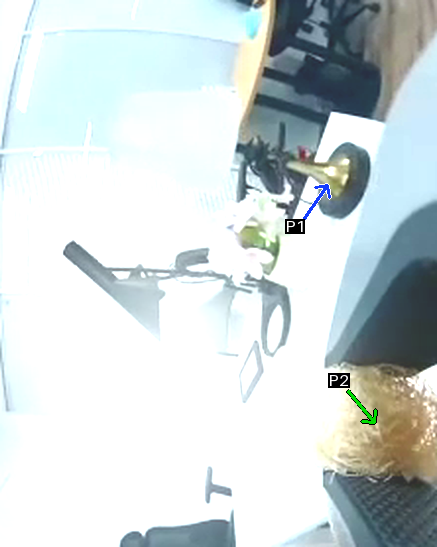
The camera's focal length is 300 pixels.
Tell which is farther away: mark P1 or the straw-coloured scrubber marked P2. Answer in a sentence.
Between mark P1 and the straw-coloured scrubber marked P2, the more distant from the lens is mark P1.
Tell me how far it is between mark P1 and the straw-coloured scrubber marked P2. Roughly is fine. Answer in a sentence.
As the crow flies, mark P1 to the straw-coloured scrubber marked P2 is 0.5 meters.
